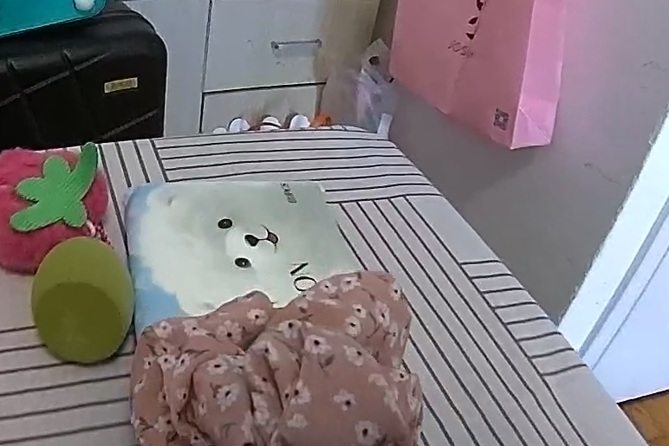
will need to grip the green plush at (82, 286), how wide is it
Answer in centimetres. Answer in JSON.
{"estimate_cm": 4}
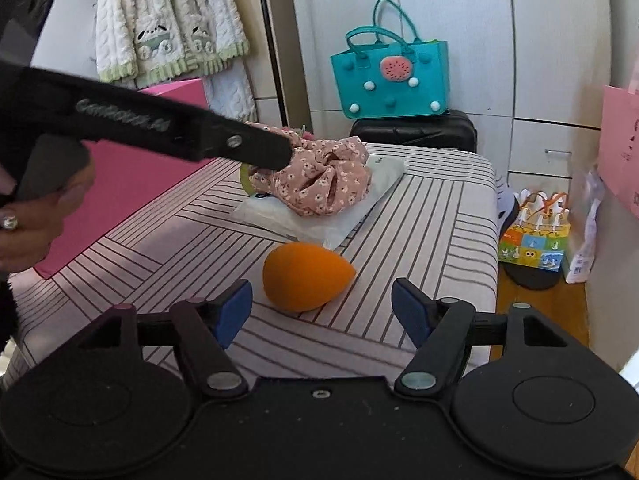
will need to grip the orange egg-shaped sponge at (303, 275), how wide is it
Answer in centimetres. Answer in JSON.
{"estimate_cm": 5}
